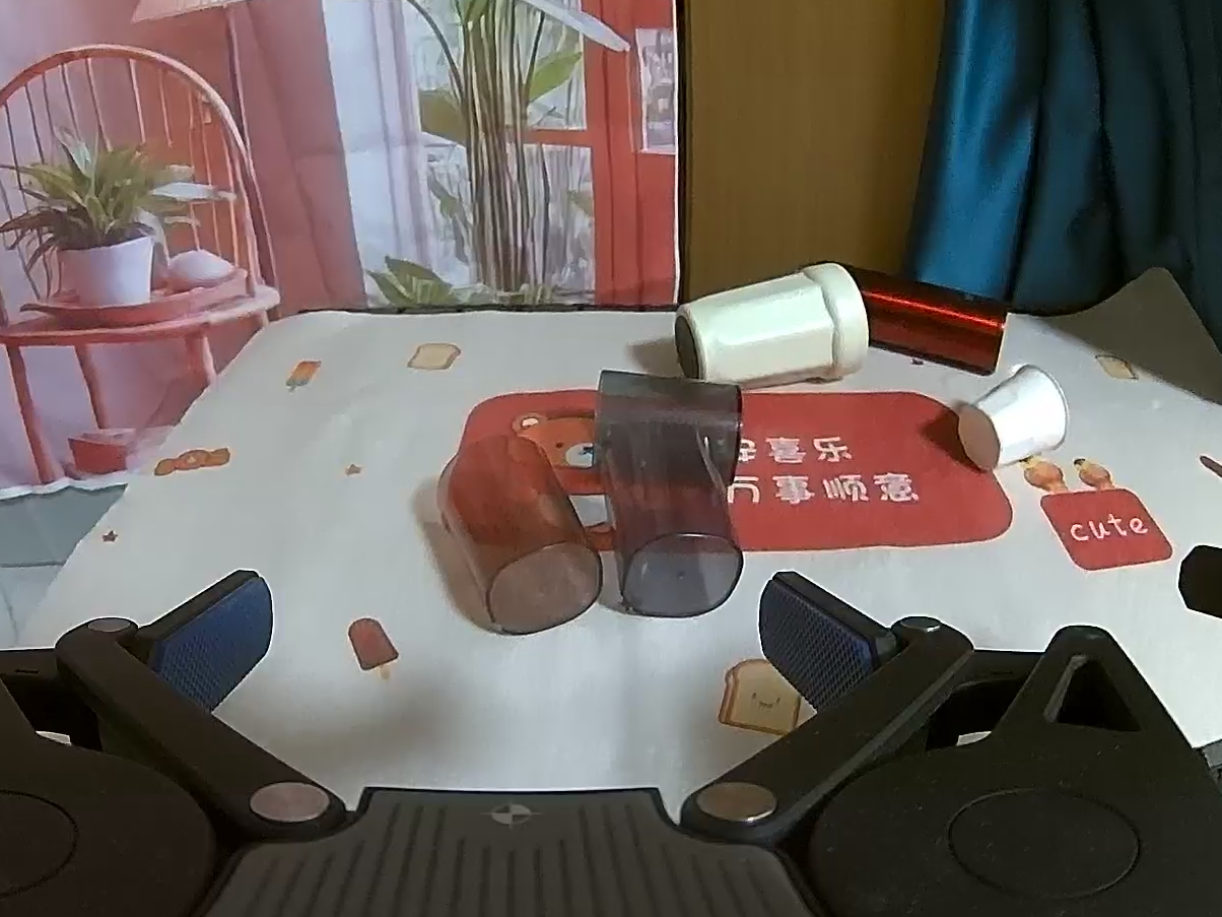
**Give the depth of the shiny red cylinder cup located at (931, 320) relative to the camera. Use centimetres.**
56.0 centimetres.

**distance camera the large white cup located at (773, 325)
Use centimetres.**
52.2 centimetres.

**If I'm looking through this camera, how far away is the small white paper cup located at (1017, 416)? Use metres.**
0.425 metres.

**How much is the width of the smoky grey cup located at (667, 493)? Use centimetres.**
6.5 centimetres.

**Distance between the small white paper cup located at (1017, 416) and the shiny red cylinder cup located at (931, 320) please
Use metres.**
0.156 metres.

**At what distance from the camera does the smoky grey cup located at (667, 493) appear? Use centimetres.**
37.7 centimetres.

